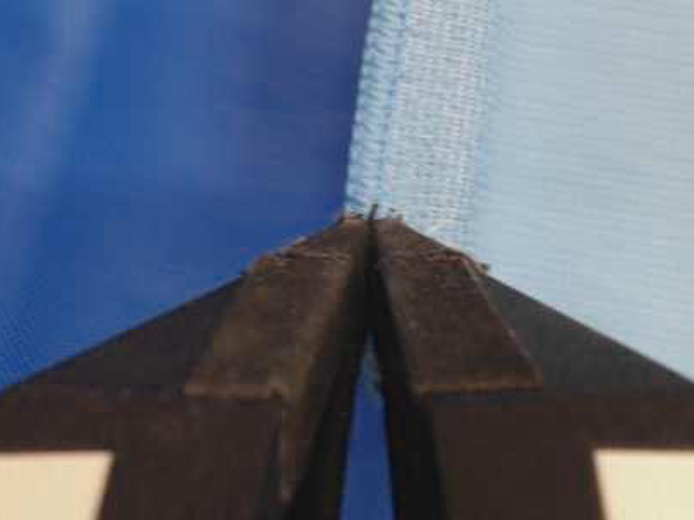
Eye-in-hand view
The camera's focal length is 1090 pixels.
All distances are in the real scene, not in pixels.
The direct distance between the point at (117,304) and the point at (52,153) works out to 3.2 centimetres.
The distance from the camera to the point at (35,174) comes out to 20.6 centimetres.
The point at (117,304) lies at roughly 20.1 centimetres from the camera.
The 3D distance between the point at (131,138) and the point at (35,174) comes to 2.0 centimetres.
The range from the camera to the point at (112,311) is 20.1 centimetres.
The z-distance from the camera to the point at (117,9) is 20.8 centimetres.
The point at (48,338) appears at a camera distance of 20.2 centimetres.
